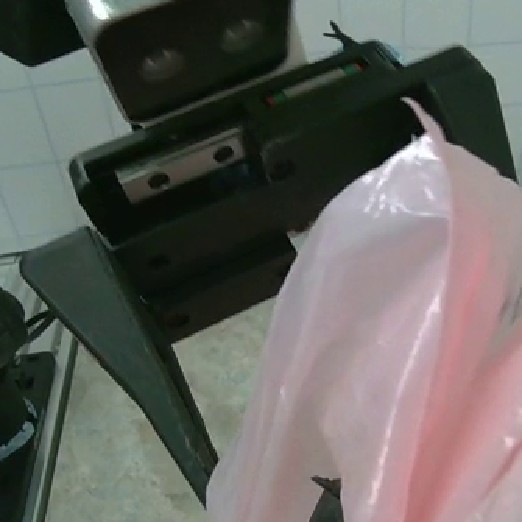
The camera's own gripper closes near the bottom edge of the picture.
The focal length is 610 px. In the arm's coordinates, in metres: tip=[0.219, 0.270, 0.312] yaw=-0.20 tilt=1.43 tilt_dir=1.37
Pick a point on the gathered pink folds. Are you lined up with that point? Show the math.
Gathered pink folds: at (466, 382)
Going straight down, the gripper lands at: (358, 511)
Gap right in the picture ≈ 0.017 m
Gap up in the picture ≈ 0.008 m
Picture right, in the arm's axes = (cos(yaw), sin(yaw)) = (cos(-0.20), sin(-0.20)) = (0.980, -0.199)
Picture up, in the arm's axes = (-sin(yaw), cos(yaw)) = (0.199, 0.980)
Move = gap right × picture right + gap up × picture up = 0.017 × (0.980, -0.199) + 0.008 × (0.199, 0.980) = (0.018, 0.004) m
Goal = tip + move = (0.219, 0.270) + (0.018, 0.004) = (0.237, 0.274) m
Length of the move = √(0.018² + 0.004²) = 0.018 m
Lined up (within 0.02 m)? 0.018 < 0.02, so yes
